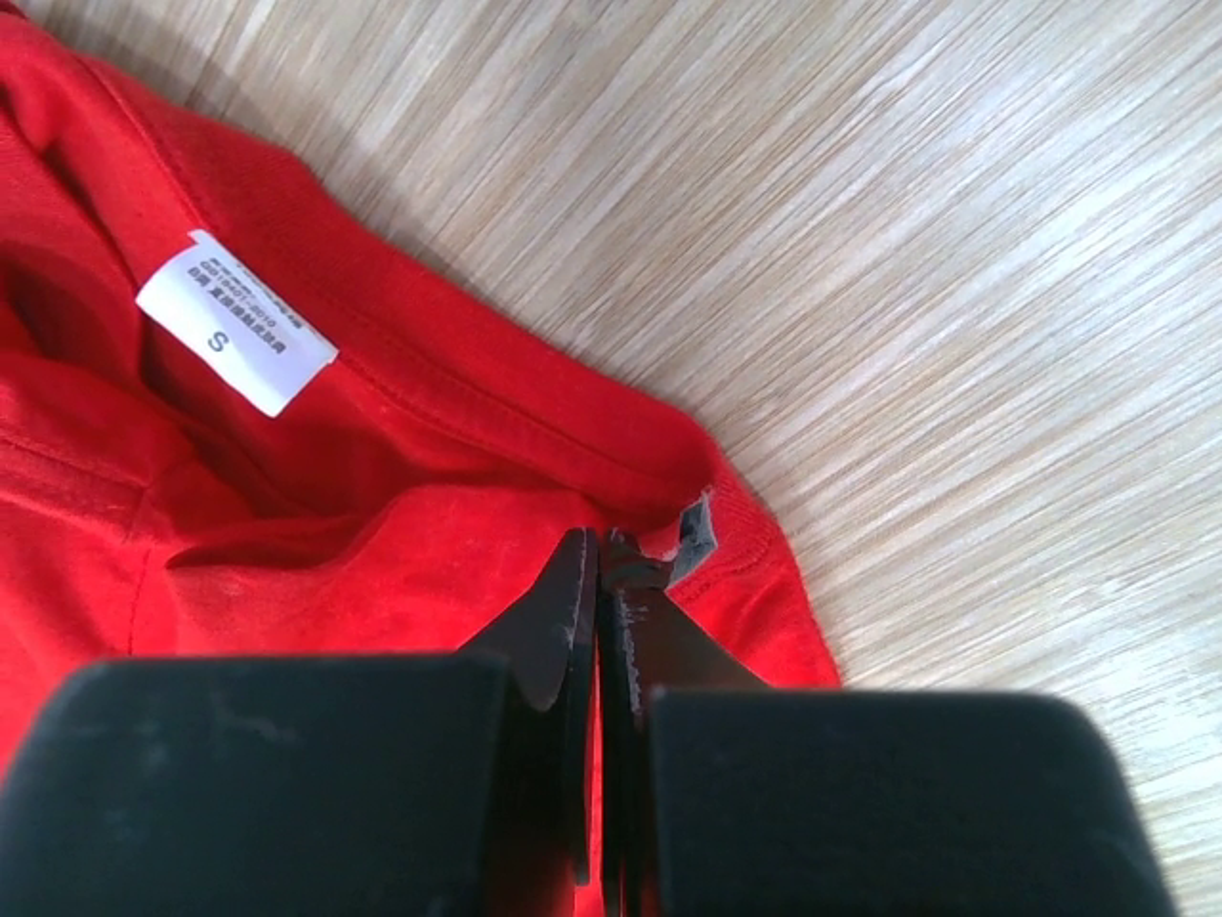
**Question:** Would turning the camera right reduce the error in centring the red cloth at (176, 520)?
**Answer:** no

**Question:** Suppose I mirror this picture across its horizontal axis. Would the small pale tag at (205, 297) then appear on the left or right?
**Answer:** left

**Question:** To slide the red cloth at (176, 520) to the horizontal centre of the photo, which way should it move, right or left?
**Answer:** right

